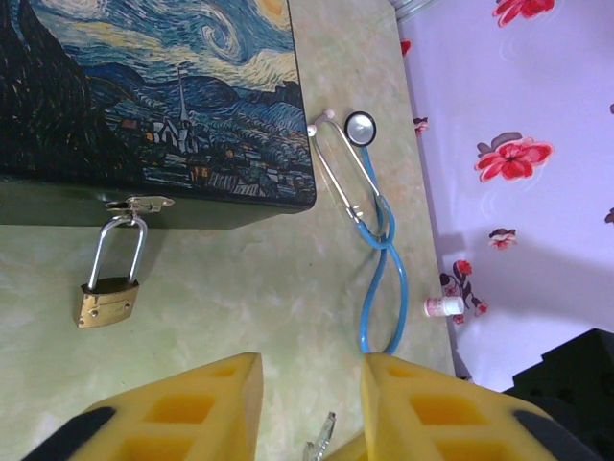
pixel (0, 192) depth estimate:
14.1 centimeters
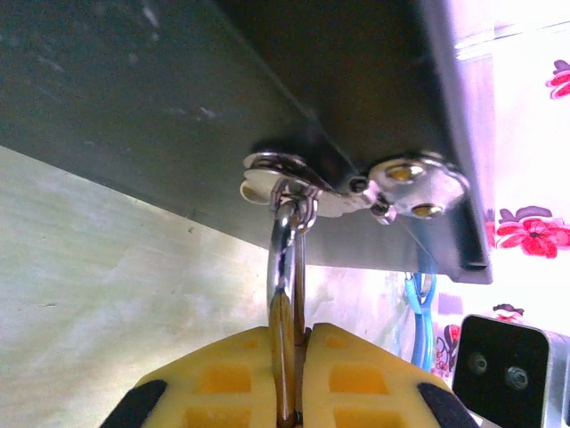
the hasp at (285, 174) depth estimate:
6.2 centimeters
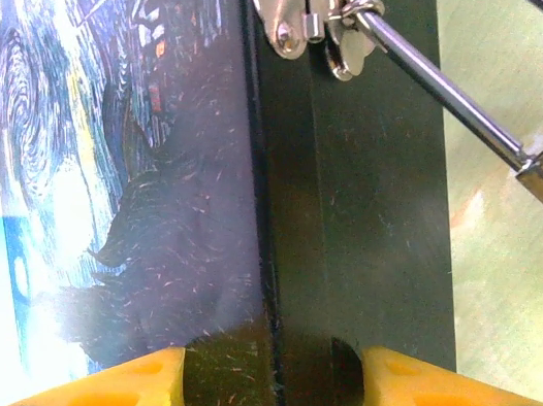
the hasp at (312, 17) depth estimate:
7.4 centimeters
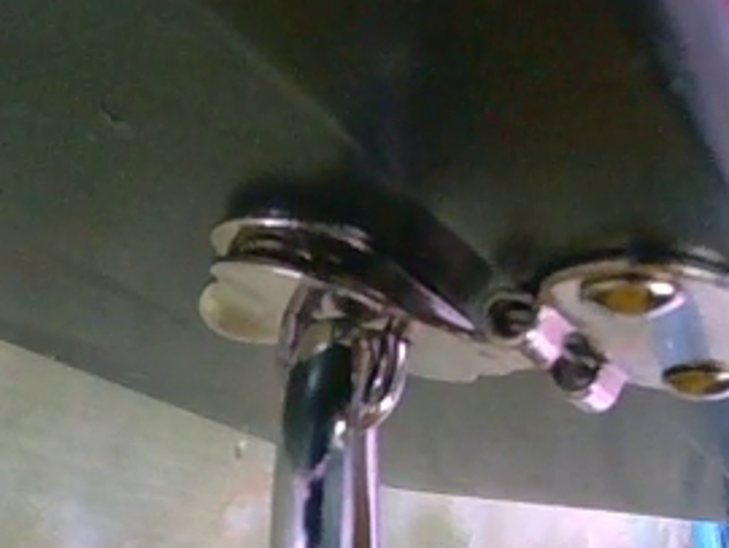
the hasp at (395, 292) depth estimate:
7.0 centimeters
